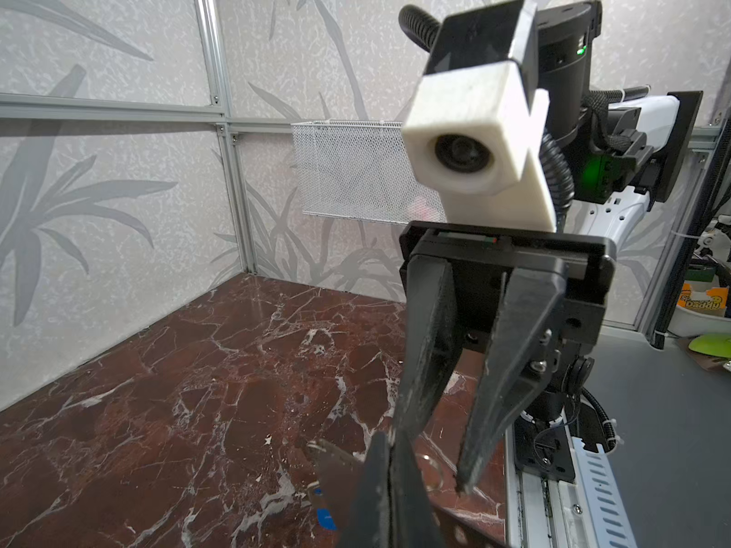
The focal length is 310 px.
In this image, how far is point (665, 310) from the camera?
560mm

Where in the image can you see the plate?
(334, 469)

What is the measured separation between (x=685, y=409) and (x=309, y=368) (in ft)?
2.02

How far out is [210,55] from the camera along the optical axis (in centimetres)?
75.4

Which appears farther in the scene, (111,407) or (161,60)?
(161,60)

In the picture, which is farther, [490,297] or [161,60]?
[161,60]

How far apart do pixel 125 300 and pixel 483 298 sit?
76.1 cm

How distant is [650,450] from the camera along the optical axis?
1.282 ft

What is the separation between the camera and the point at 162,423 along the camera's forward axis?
18.50 inches

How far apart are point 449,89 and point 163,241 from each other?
2.637ft

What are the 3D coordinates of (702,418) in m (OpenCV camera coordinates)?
(0.520, 0.207, 0.428)

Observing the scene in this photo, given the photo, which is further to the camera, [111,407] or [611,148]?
[111,407]

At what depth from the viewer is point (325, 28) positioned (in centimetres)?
66.2

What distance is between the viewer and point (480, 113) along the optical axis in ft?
0.27

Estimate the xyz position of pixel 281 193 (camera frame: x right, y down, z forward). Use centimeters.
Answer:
(-22.2, -20.5, 85.9)

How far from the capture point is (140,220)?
68.5 cm

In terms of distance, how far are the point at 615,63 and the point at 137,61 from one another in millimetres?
890

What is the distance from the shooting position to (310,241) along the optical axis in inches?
34.70
